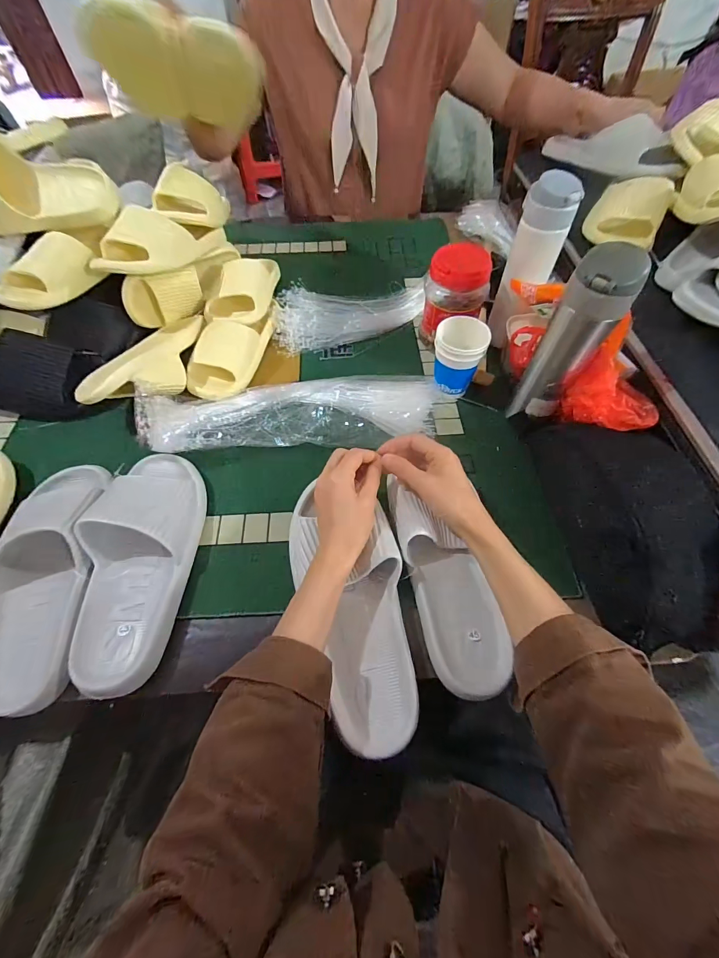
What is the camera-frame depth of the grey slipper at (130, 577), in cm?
40.4
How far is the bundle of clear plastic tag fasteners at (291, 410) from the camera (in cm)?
50.5
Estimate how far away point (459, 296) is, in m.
0.518
